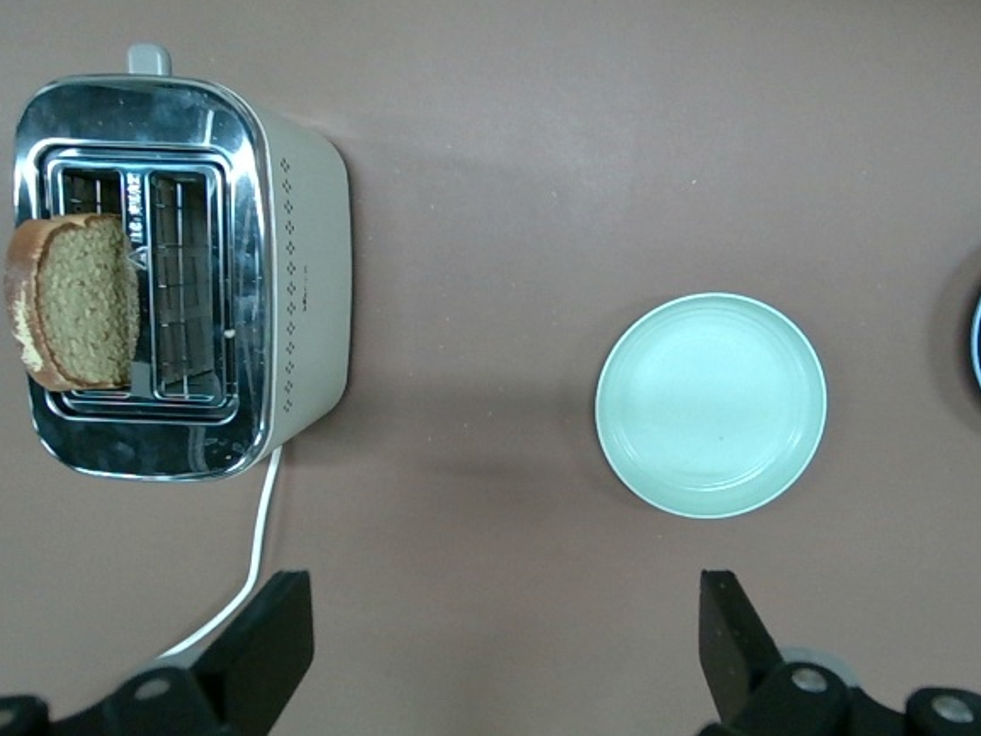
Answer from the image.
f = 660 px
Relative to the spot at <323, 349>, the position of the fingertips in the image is lower.
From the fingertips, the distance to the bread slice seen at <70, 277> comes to 14 inches.
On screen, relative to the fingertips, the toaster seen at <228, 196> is higher.
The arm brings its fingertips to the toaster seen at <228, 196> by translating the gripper 7 inches to the left, 5 inches up and 9 inches forward.
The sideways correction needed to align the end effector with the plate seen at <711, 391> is 6 inches to the right.
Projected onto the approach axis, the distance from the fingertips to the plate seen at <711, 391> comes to 16 inches.
